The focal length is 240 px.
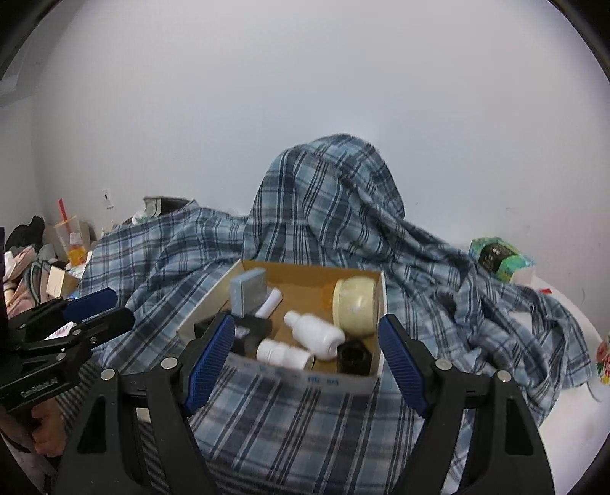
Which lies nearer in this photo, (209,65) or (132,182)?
(209,65)

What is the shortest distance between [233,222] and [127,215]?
1.987 ft

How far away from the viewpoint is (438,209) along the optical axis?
17.74 inches

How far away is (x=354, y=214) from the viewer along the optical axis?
36.1 centimetres

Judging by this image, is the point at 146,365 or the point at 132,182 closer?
the point at 146,365

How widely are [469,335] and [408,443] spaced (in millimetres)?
174

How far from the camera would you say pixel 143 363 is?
24.3 centimetres

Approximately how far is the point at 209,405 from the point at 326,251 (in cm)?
28.9

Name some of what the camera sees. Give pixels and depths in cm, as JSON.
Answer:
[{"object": "plaid cloth", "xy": [327, 198], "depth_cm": 35.6}, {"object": "cardboard box", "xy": [376, 374], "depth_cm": 19.4}, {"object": "cream jar", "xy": [354, 304], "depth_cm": 24.6}]

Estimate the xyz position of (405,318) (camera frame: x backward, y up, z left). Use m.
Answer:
(-0.294, -0.089, -0.140)

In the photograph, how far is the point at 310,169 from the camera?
351mm

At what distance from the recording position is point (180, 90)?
0.45 meters

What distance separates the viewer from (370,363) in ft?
0.69

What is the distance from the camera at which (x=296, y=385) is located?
0.23 metres

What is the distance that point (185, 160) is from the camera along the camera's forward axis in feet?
1.80

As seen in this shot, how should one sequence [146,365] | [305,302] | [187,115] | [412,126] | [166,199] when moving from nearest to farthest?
[146,365] < [305,302] < [412,126] < [187,115] < [166,199]

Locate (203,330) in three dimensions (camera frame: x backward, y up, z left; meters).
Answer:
(-0.229, -0.083, 0.110)

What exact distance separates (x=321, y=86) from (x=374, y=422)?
553 mm
